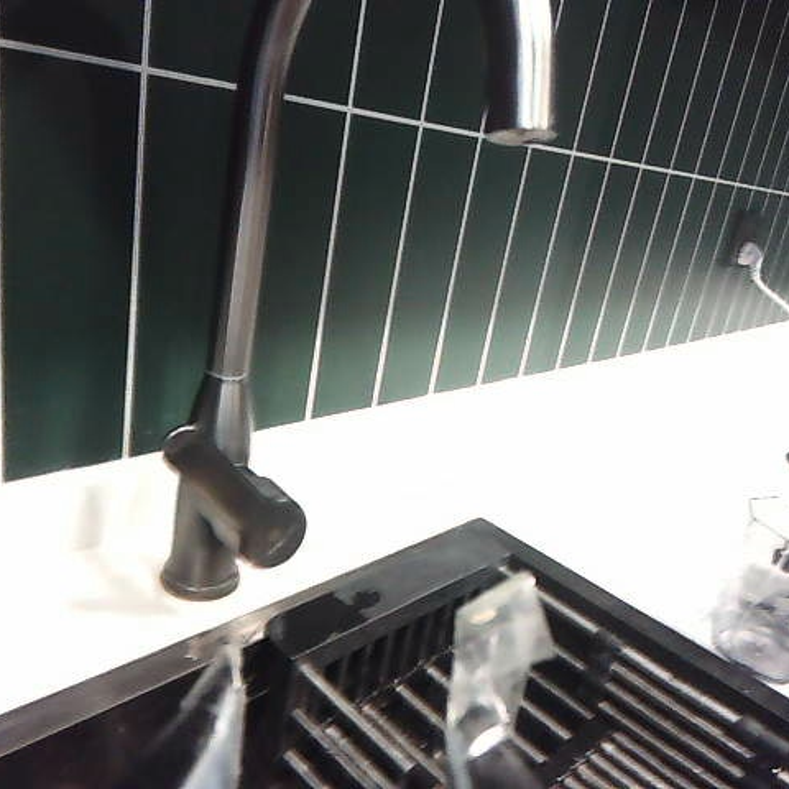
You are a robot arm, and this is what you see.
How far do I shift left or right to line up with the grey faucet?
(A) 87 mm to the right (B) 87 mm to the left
(B)
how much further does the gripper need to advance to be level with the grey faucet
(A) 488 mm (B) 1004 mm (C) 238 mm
(C)
